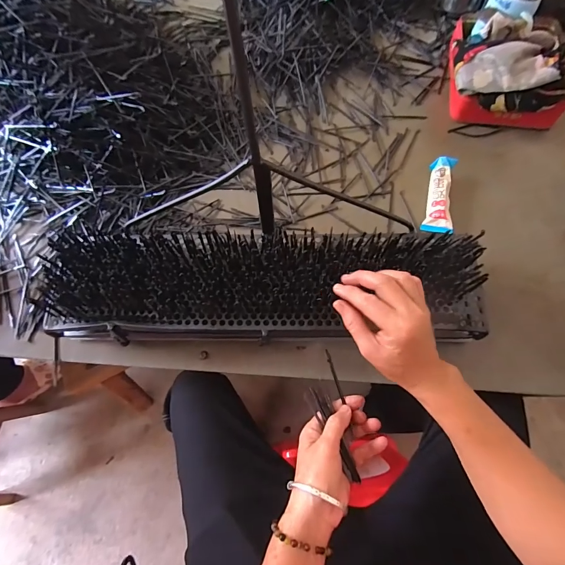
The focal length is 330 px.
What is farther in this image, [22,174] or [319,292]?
[22,174]

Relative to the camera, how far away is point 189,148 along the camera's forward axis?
626 mm

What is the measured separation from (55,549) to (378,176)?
4.111 ft

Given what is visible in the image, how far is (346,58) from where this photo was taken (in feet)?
2.212

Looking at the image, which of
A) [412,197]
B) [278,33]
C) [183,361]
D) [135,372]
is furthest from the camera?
[135,372]

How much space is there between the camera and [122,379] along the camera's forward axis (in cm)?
83.2

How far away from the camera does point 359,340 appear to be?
34.1 centimetres

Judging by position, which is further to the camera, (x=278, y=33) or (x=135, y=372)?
(x=135, y=372)

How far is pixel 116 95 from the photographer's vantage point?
55.8cm

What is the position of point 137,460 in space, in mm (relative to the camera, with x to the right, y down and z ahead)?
(-427, 524, 970)

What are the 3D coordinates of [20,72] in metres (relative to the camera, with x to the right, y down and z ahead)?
(-0.459, -0.368, 0.577)

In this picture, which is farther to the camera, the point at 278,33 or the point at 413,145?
the point at 278,33

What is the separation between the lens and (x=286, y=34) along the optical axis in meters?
0.693

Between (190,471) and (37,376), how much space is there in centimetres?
79.0

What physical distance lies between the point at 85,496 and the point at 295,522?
36.03 inches

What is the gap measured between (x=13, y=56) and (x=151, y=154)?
0.260 metres

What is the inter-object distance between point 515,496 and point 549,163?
23.37 inches

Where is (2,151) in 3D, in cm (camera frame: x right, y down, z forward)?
(-51.8, -24.2, 60.9)

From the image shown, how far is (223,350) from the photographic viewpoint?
20.07 inches

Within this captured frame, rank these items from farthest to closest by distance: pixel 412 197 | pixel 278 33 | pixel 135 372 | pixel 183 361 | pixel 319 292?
pixel 135 372, pixel 278 33, pixel 412 197, pixel 183 361, pixel 319 292

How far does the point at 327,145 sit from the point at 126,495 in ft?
3.496

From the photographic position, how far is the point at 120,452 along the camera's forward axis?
3.212ft

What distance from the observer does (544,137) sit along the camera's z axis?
64.3 centimetres
